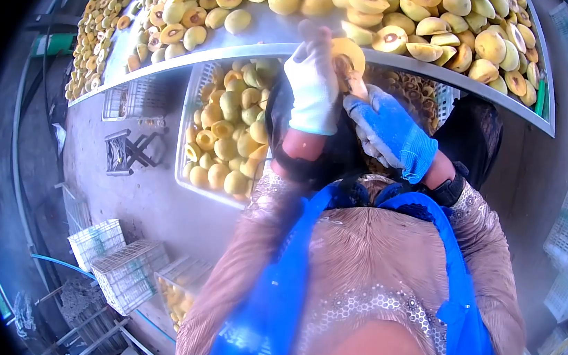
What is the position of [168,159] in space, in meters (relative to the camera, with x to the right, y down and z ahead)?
(-0.646, -0.111, 1.065)

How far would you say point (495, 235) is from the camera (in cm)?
18.1

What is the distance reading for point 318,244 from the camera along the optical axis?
220 mm

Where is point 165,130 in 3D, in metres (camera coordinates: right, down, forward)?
(-0.665, -0.268, 1.037)

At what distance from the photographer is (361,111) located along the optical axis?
0.741 feet

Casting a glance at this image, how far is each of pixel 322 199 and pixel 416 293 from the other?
14.1 cm

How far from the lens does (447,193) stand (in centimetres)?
20.3

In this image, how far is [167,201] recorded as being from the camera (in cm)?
116.4

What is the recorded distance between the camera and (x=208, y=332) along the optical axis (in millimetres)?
141

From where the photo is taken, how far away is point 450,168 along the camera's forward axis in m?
0.200

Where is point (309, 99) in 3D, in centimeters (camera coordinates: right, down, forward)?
(2.8, -9.1, 23.6)

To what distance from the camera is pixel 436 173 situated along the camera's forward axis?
0.207 meters

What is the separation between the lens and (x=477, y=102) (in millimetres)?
282
